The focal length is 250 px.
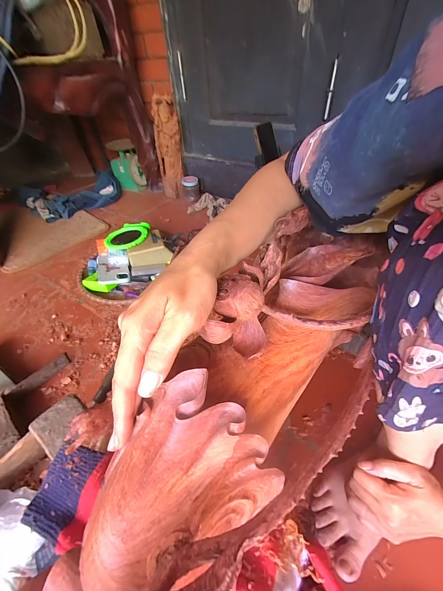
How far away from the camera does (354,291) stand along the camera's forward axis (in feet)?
1.012

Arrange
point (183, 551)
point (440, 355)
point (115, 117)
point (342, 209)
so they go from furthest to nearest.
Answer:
point (115, 117)
point (342, 209)
point (440, 355)
point (183, 551)

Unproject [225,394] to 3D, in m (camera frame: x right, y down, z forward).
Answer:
(0.004, 0.081, 0.206)

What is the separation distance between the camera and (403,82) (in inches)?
6.52

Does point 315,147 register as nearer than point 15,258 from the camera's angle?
Yes

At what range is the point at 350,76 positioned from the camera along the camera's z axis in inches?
26.17

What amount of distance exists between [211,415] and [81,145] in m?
1.423

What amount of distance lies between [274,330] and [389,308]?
10.2 cm

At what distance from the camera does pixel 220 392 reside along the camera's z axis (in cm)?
20.6

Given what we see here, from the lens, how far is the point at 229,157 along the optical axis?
3.432ft

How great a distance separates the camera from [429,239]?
0.164 m

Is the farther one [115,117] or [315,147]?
[115,117]

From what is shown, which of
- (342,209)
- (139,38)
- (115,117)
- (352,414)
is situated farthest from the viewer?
(115,117)

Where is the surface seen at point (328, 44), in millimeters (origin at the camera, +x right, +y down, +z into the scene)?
(302, -706, 710)

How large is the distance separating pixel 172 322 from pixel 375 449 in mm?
387

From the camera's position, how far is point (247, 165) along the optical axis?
97.2cm

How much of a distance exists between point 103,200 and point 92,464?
42.87 inches

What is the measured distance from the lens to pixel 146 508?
14.4 centimetres

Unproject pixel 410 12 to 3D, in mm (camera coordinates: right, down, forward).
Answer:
(407, -611, 545)

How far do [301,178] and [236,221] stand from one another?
9.6 centimetres

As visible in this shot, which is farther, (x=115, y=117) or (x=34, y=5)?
(x=115, y=117)

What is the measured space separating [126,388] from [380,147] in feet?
0.810

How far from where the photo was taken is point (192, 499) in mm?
154
